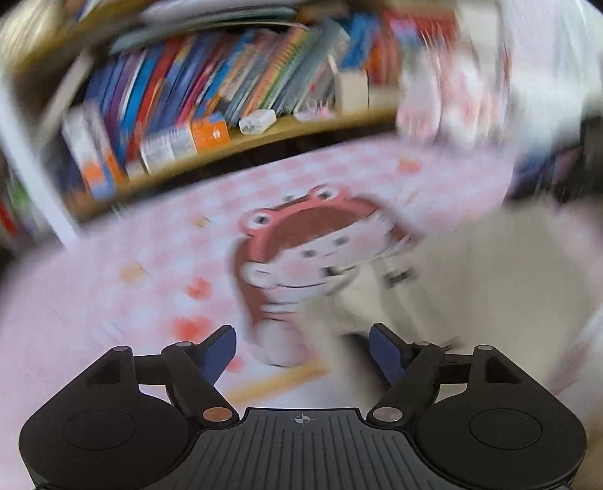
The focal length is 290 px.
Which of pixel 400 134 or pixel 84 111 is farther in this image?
pixel 400 134

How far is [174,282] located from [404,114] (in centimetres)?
43.6

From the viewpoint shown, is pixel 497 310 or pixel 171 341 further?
pixel 171 341

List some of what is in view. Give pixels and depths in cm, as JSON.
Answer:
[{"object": "cream garment", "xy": [478, 279], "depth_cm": 19.5}, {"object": "pink mat", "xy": [109, 279], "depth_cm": 30.1}]

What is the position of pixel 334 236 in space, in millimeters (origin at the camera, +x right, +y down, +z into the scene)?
(35, -9, 308)

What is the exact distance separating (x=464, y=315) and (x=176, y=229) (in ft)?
1.09

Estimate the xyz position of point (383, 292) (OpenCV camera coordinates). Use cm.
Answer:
(5.9, 3.4, 20.0)

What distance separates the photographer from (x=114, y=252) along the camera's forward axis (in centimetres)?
33.7

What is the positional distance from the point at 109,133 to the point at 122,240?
196mm

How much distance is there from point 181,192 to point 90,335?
25.3cm

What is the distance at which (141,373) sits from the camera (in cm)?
7.7

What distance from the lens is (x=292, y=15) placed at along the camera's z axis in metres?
0.35

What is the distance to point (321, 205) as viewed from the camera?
0.35 m

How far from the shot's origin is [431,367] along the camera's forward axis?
0.255 feet

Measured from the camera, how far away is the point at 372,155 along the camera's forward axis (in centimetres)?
43.0

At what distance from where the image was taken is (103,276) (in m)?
0.31

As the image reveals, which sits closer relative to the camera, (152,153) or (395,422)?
(395,422)

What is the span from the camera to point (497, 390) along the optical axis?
58 mm
